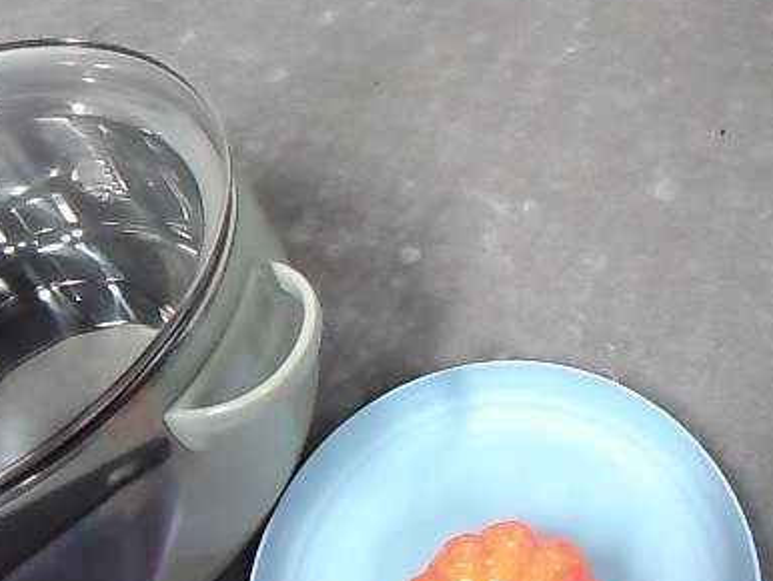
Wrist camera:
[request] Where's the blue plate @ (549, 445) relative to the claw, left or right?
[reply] right
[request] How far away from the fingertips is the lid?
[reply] 374 mm
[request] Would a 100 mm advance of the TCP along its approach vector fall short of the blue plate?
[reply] yes
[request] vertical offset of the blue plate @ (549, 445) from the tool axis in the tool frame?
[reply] 140 mm down
